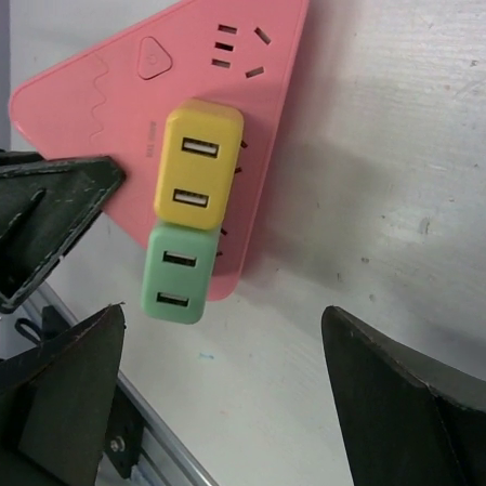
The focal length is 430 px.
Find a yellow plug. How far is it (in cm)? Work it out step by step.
Pixel: (204, 130)
Edges: (161, 157), (233, 171)
Apparent size = √((233 − 161)² + (171 − 157)²) = 73 px
Actual size ≈ 2.5 cm
Distance from the camera = focal length × actual size ÷ apparent size = 430 × 2.5 ÷ 73 = 14.7 cm
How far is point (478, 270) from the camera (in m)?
0.148
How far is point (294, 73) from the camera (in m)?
0.194
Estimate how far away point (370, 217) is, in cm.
17.6
